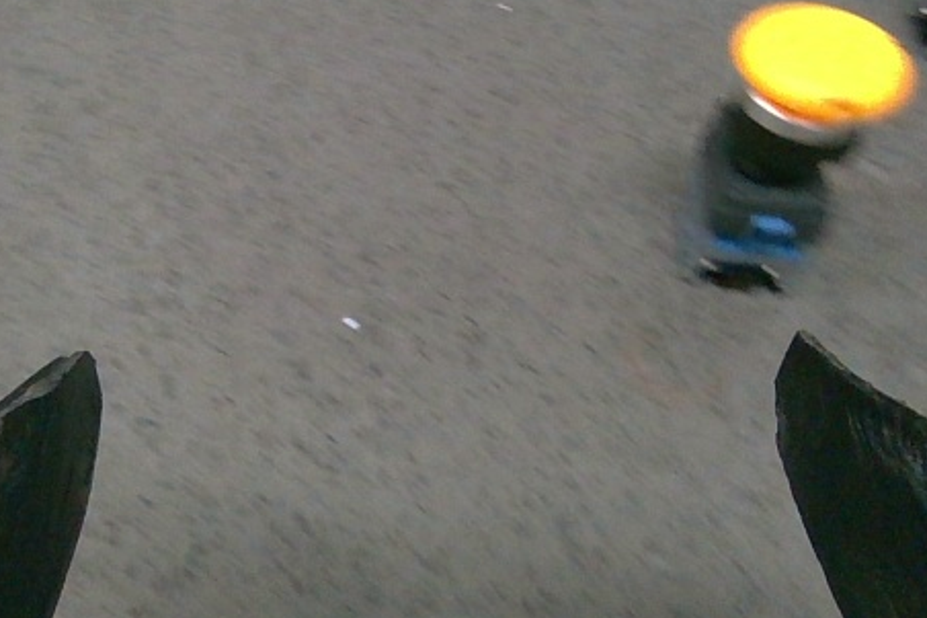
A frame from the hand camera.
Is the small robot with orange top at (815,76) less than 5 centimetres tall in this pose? No.
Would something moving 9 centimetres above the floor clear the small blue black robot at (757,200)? Yes.
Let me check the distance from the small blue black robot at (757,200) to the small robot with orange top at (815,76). 3.8 centimetres.
